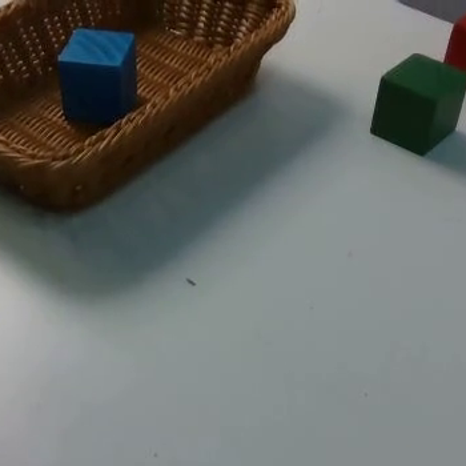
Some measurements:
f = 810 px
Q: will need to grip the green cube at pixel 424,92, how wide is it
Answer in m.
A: 0.068
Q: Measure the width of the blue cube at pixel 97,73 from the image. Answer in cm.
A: 6.0
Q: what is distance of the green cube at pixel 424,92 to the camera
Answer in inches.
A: 23.9
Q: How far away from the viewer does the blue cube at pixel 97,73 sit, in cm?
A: 61.9
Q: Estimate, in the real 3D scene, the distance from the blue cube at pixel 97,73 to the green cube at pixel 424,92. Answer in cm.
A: 24.4
